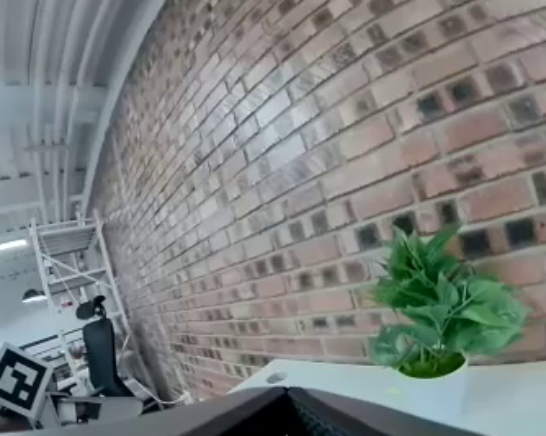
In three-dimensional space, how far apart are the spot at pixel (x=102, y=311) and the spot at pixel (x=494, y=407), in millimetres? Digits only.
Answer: 2082
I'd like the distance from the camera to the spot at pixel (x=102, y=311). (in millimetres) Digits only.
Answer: 1521
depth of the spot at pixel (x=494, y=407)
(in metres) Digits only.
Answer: 0.210
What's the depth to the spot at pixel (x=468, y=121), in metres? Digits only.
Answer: 0.335
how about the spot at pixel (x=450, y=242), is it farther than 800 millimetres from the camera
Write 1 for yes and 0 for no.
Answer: 0
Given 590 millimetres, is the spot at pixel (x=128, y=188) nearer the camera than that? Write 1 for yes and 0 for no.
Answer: 0
